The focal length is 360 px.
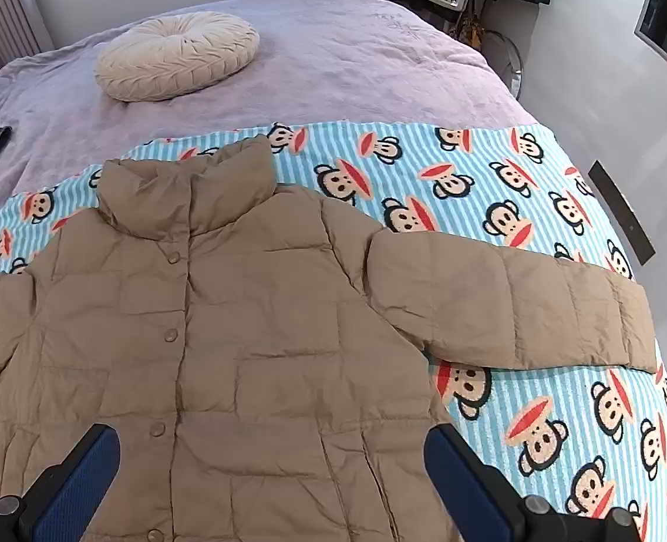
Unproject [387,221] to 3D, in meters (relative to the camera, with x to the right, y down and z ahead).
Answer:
(0.073, -0.066, 0.475)

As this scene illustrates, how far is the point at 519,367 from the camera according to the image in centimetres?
34.7

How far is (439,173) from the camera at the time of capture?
1.729 ft

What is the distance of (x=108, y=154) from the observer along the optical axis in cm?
53.5

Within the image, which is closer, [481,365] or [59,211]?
[481,365]

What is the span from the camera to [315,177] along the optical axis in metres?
0.505

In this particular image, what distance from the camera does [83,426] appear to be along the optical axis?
0.893 ft

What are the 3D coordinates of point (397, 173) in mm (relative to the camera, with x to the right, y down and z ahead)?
(99, -146, 523)

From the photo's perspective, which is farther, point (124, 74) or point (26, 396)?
point (124, 74)

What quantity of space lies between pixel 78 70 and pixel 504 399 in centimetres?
131.1

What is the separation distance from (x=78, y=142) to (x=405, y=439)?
75.7cm

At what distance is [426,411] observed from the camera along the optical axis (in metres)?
0.319

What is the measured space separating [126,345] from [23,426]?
166 millimetres

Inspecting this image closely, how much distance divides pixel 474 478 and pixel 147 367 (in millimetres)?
333

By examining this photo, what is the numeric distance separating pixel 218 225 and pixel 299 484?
0.992ft

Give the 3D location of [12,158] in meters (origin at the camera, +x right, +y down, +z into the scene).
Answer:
(-0.704, -0.300, 0.554)

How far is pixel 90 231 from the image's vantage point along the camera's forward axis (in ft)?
1.278

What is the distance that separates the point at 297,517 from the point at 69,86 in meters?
1.137

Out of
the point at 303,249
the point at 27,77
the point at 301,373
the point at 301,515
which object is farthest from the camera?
the point at 27,77

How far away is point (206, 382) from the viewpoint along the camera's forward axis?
0.318 m

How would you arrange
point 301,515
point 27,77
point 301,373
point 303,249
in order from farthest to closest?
point 27,77 → point 303,249 → point 301,373 → point 301,515

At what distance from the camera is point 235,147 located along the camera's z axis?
461 mm
